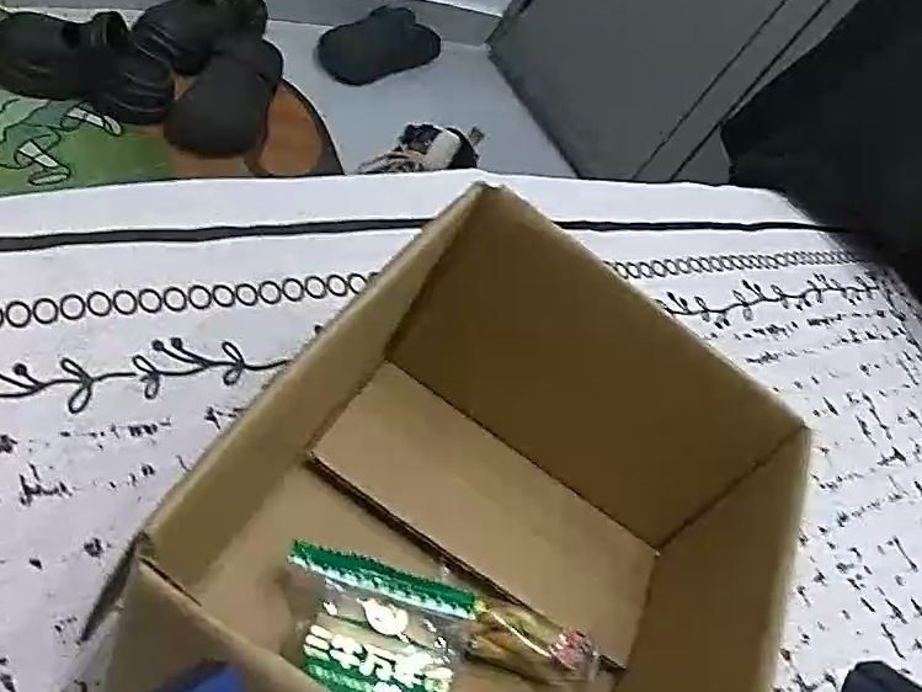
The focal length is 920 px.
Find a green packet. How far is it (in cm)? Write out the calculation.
Position in the image: (383, 638)
Edges: (298, 622), (454, 673)
Span in pixels = √((454 - 298)² + (673 - 622)²) = 164 px
True span ≈ 5.0 cm
Distance = focal length × true span / span in pixels = 920 × 5.0 / 164 = 28.0 cm
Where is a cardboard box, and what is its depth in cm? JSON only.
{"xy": [500, 393], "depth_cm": 36.7}
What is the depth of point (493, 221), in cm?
32.5
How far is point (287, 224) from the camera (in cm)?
38.8
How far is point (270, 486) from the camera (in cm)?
29.2
